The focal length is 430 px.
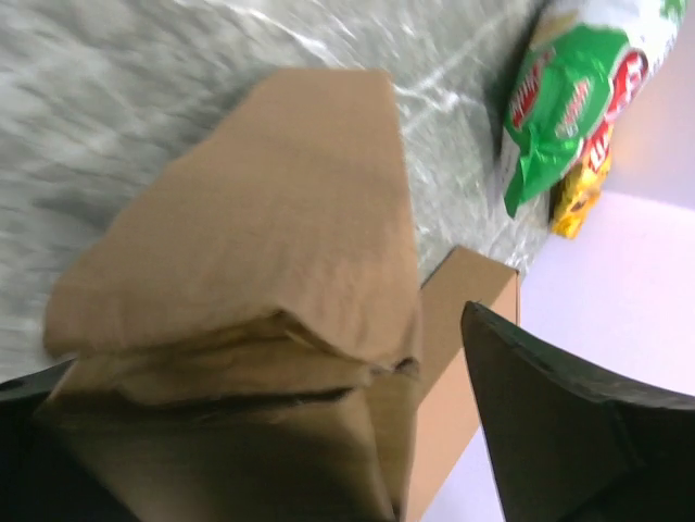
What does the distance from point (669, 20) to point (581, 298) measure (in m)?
0.39

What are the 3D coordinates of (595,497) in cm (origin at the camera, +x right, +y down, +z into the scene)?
(3.9, 3.9, 6.9)

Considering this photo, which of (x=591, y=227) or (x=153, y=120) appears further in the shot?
(x=591, y=227)

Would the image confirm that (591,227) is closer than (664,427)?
No

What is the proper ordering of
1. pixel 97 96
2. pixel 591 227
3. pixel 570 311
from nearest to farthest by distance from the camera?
pixel 97 96, pixel 570 311, pixel 591 227

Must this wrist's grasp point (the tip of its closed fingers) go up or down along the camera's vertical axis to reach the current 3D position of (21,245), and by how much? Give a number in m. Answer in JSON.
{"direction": "up", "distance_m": 0.023}

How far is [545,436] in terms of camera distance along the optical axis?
0.278 ft

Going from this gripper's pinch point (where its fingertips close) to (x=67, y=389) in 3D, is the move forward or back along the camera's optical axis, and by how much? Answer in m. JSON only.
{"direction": "back", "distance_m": 0.077}

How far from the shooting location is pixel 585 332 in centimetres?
58.5

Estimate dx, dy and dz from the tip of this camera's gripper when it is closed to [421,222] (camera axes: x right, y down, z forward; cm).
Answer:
(6.0, -4.8, 20.2)

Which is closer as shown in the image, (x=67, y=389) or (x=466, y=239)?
(x=67, y=389)

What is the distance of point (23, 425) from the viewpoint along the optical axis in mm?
62

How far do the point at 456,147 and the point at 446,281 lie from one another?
0.383ft

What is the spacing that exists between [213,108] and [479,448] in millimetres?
542

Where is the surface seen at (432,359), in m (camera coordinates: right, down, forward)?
(0.061, 0.080, 0.338)

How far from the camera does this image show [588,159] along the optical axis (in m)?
0.50

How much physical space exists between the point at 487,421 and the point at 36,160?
0.567 feet

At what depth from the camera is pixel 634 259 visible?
609 millimetres

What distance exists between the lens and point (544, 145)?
34.4 centimetres

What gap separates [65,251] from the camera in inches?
6.48

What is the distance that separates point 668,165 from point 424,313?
0.47m

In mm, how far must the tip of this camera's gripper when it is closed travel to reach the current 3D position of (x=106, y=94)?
118

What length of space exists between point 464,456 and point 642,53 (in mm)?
492

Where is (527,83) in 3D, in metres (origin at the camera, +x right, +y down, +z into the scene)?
(0.129, -0.132, 0.318)

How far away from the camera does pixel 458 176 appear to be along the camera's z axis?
1.220 ft

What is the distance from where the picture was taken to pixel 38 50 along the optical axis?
0.14 meters

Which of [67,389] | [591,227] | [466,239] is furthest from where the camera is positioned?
[591,227]
